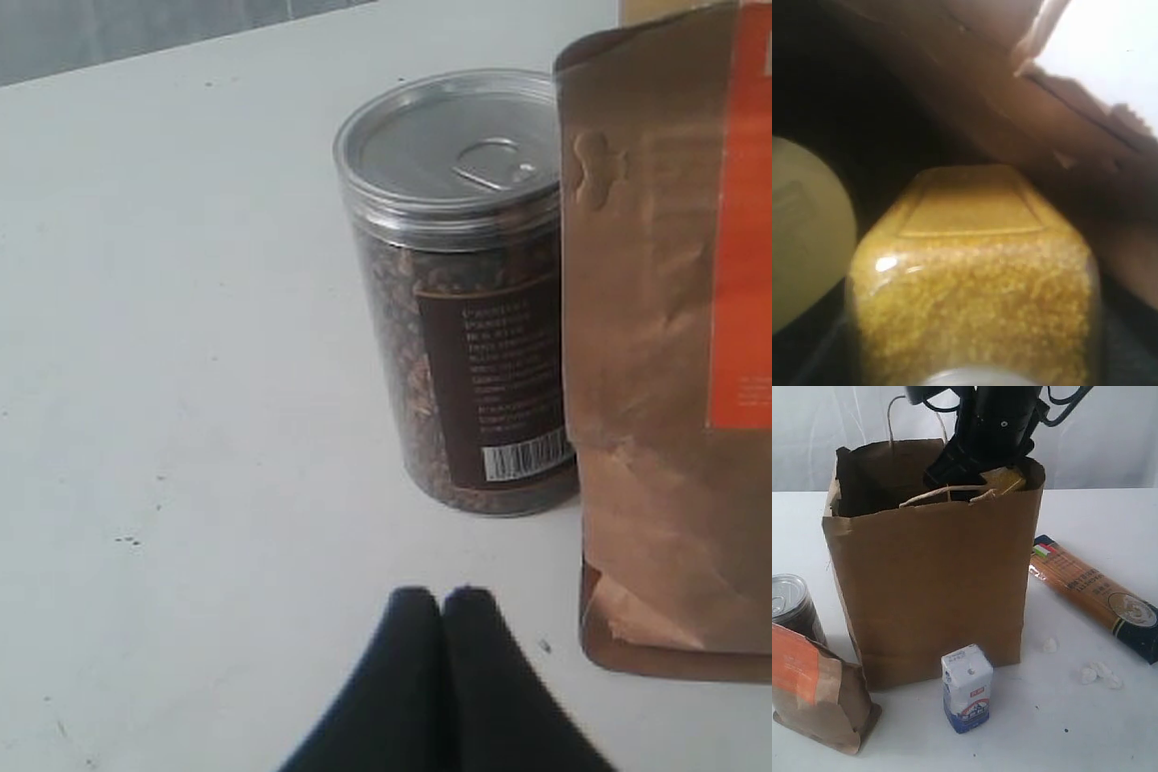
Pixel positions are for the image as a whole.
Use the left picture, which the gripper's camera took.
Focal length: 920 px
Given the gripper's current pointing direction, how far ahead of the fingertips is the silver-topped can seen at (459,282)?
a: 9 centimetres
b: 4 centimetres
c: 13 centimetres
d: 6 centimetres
c

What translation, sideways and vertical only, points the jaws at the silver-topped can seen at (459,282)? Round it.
Right by 1 centimetre, up by 2 centimetres

